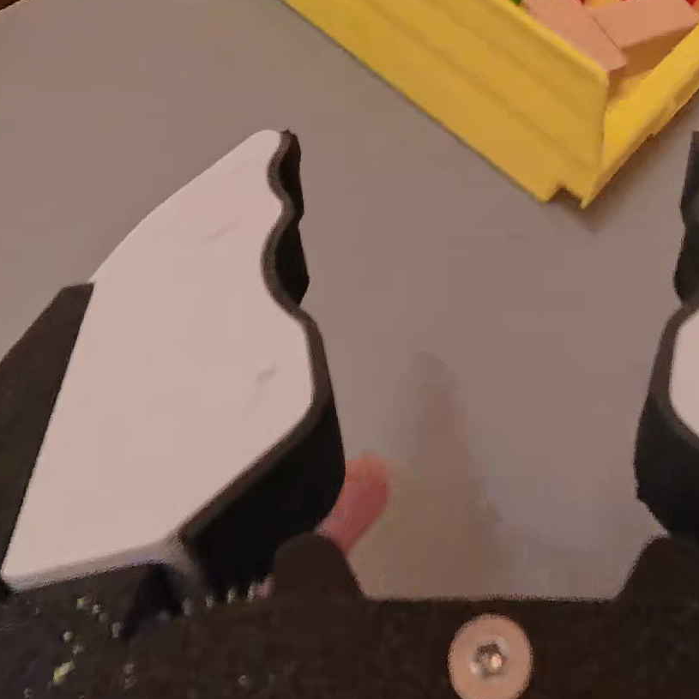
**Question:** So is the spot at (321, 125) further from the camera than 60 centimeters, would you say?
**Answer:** No.

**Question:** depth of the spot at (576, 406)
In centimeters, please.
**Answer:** 27.9 centimeters.

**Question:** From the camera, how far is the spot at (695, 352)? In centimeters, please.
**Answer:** 7.3 centimeters.

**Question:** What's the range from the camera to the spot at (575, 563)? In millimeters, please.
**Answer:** 261 millimeters.

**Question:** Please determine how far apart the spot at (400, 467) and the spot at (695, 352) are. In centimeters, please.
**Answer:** 20.4 centimeters.

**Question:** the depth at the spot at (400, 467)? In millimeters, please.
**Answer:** 273 millimeters.

